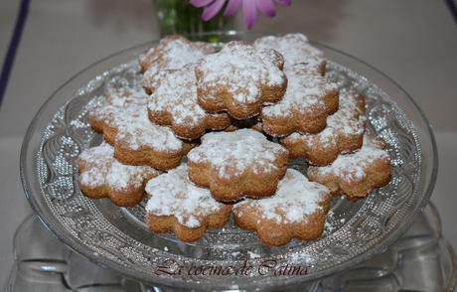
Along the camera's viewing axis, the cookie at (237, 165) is 21.7 inches out.
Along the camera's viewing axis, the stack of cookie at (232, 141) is 22.5 inches out.
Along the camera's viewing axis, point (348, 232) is 22.1 inches out.
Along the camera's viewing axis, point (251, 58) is 22.8 inches out.
